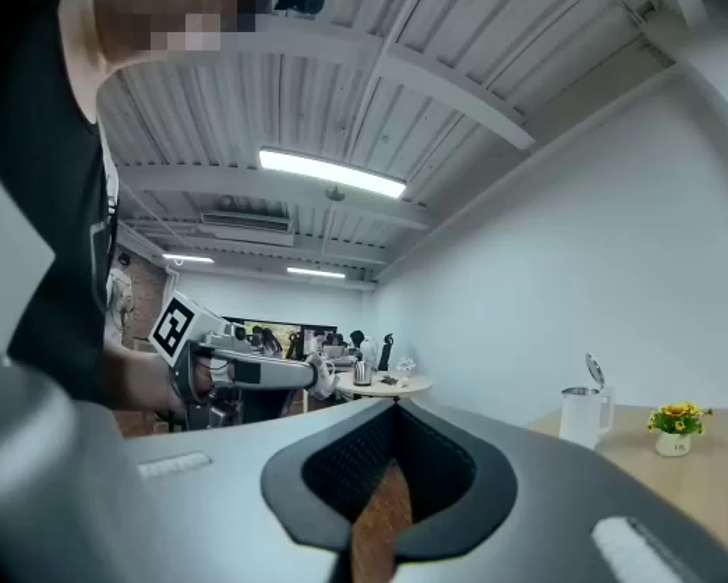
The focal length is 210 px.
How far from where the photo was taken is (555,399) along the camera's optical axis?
1045mm

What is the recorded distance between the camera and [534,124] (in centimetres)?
120.1

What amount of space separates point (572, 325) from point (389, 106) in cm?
239.4

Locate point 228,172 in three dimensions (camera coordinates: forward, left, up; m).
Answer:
(2.482, 1.895, 1.615)

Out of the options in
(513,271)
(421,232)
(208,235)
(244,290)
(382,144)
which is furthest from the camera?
(244,290)

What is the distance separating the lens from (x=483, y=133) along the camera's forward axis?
1.658 m

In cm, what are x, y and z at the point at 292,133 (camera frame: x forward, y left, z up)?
(199.1, 82.9, 172.2)

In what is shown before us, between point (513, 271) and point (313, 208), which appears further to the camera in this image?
point (313, 208)

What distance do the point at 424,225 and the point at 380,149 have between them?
1.297m

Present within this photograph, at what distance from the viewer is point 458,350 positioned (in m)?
2.250

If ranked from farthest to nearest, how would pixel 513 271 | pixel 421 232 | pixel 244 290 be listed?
pixel 244 290 → pixel 421 232 → pixel 513 271

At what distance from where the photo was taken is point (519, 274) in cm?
153.9

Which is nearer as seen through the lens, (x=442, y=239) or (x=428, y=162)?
(x=428, y=162)

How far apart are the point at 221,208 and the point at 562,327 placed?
16.934 ft

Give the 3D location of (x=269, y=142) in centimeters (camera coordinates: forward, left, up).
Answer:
(212.0, 113.7, 171.7)

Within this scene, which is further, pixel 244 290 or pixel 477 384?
pixel 244 290

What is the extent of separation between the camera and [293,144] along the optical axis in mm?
2150

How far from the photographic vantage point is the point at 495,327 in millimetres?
1755

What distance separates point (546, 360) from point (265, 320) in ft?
19.014

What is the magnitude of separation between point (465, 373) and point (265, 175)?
11.575 feet

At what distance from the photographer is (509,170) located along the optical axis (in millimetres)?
1579

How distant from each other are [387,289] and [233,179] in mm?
3456

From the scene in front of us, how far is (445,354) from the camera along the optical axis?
247.6cm
